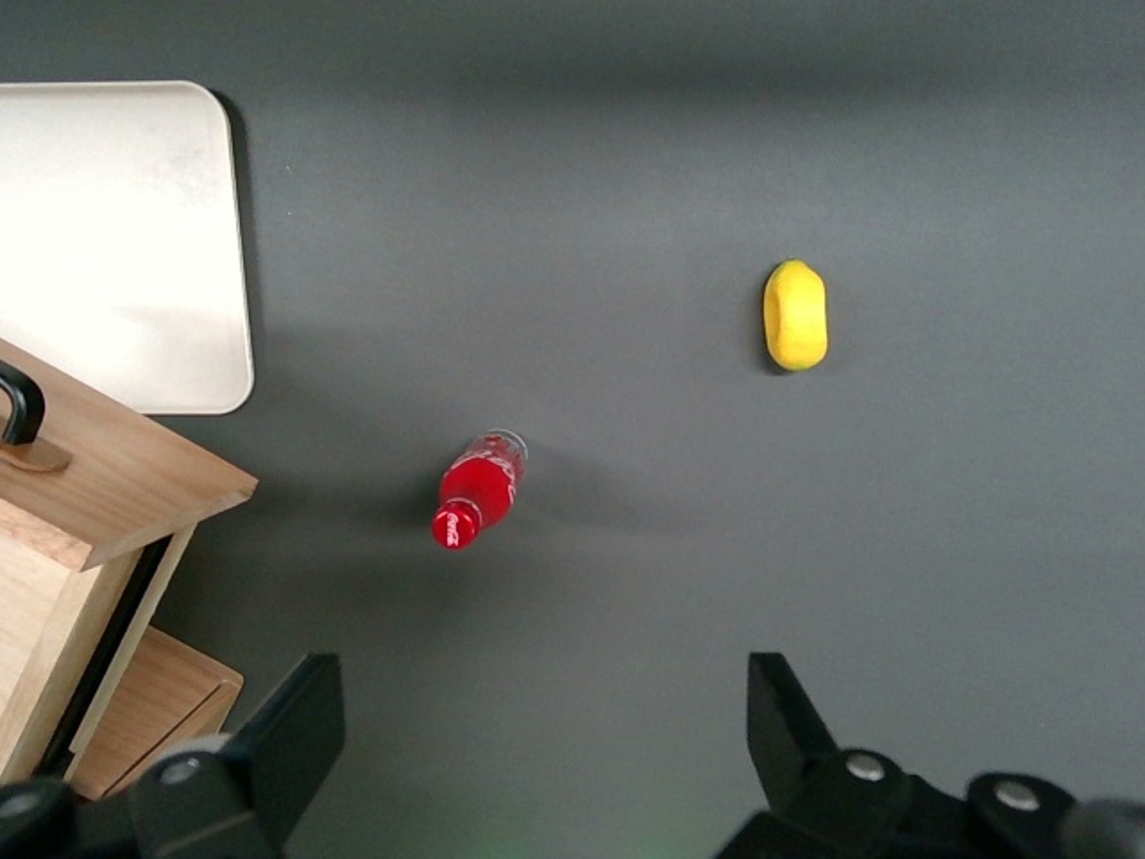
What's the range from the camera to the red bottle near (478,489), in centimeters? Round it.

46 centimeters.

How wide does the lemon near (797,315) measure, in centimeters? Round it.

Maybe 5 centimeters.

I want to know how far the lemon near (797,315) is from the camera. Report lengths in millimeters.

Approximately 528 millimeters.

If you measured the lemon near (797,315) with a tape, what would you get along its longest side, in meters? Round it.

That's around 0.09 meters.

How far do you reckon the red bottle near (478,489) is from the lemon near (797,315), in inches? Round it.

It's about 11 inches.

